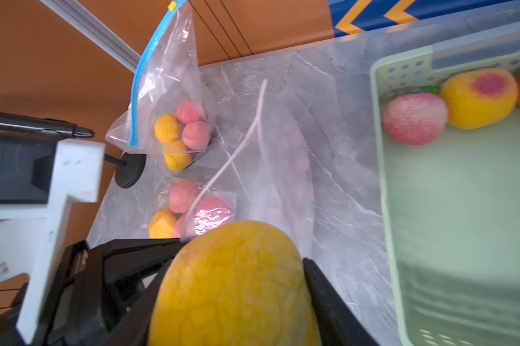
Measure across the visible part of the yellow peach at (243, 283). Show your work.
Real size ≈ 5.1 cm
Opposite edges: (161, 283), (306, 283)
Apparent size = 306 − 161 = 145 px
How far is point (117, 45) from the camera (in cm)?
67.2
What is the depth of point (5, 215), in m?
0.10
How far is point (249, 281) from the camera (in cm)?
6.8
